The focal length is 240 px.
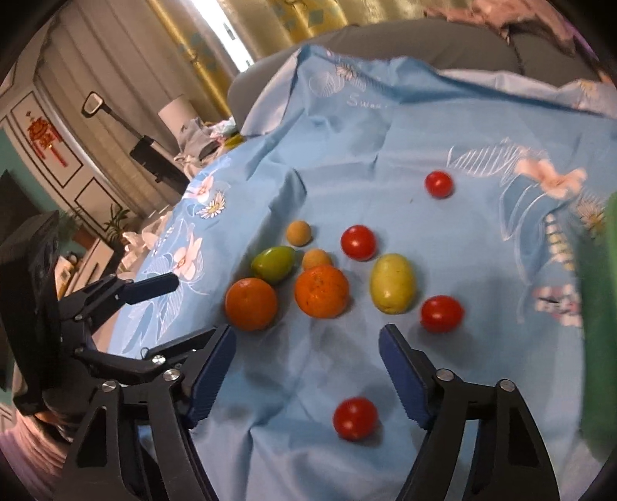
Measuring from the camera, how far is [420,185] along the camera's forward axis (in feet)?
0.73

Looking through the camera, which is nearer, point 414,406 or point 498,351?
point 414,406

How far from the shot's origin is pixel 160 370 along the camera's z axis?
0.325 feet

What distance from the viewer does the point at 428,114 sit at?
31.1 cm

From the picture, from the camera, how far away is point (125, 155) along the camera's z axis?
4.247 ft

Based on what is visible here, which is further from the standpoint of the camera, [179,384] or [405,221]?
[405,221]

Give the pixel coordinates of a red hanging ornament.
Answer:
(42, 135)

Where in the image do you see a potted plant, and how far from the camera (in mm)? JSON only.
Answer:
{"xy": [115, 223], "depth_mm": 1675}

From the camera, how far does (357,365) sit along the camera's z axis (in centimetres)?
15.4

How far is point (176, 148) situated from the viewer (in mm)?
1184

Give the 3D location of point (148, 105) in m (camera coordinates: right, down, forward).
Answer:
(-0.925, -0.924, 0.915)

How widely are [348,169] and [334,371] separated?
213 mm

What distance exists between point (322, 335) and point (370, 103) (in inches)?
18.72

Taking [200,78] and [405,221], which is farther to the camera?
[200,78]

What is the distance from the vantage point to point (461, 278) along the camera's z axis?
15.6 cm

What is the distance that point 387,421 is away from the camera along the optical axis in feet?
0.39

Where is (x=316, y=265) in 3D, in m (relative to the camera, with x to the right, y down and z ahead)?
(0.007, 0.001, 0.183)

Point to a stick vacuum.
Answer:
[127,130]

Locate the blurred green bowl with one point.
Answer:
(599,328)

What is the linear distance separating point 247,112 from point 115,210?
2.00 meters

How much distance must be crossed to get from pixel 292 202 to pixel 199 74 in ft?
3.63

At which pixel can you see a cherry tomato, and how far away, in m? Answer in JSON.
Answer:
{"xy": [355, 417], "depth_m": 0.113}
